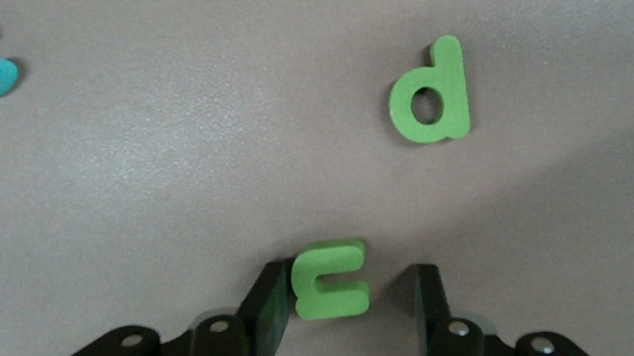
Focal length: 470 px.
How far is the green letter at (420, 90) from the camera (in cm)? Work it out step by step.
Physical size: about 2.4 cm
Edges: (389, 95), (465, 85)
Apparent size = sqrt((465 - 389)^2 + (95 - 85)^2) = 77 px
Distance = focal length * physical size / apparent size = 470 * 2.4 / 77 = 14.6 cm
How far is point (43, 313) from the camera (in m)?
0.16
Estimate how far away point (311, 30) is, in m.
0.15
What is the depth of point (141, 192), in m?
0.15
